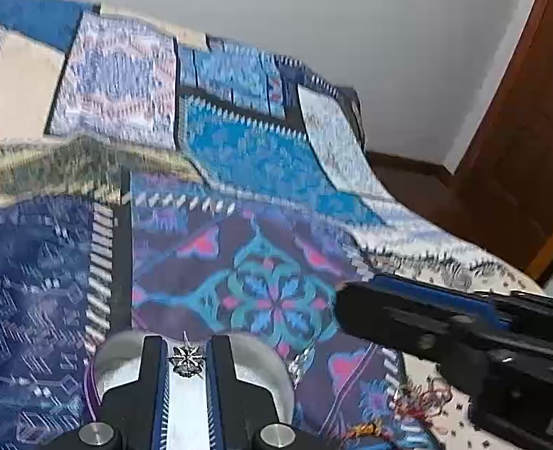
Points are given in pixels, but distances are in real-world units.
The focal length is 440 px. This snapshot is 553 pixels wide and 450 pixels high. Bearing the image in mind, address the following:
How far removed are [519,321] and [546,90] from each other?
208.7cm

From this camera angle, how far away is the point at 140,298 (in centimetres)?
24.3

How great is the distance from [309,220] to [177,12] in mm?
1209

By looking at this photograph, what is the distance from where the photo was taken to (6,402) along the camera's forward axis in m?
0.162

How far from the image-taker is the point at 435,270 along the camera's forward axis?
1.298 ft

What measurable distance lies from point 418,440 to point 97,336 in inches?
8.46

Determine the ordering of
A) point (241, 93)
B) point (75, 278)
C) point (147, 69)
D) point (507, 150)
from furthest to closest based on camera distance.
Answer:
1. point (507, 150)
2. point (241, 93)
3. point (147, 69)
4. point (75, 278)

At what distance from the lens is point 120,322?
0.228 meters

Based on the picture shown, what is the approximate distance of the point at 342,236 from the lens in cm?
38.5

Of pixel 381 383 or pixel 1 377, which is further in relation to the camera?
pixel 381 383

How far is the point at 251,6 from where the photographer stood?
4.560 ft

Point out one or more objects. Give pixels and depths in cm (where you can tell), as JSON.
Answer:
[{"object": "small silver star-shaped jewel", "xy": [188, 357]}, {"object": "round silver dish", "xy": [262, 360], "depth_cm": 21.5}]

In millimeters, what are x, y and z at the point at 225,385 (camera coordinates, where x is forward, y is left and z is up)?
(96, 11, -37)

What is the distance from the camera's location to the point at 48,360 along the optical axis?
19.0cm

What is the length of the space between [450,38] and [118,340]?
205.5 cm

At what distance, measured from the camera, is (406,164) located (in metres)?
2.223

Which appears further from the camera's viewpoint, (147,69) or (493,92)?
(493,92)

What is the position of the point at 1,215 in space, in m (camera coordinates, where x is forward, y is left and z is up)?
(0.241, 0.175, 0.008)
